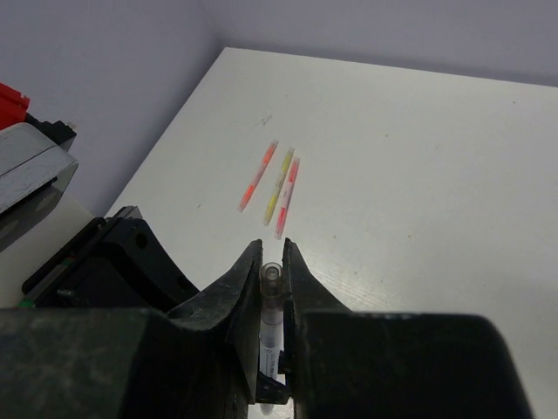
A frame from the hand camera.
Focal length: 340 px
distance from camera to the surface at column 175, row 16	75.2 cm
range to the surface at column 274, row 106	69.4 cm
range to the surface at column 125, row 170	77.6 cm
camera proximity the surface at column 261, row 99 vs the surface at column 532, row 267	the surface at column 532, row 267
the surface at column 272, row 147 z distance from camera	64.8 cm
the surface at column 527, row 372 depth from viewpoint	37.2 cm
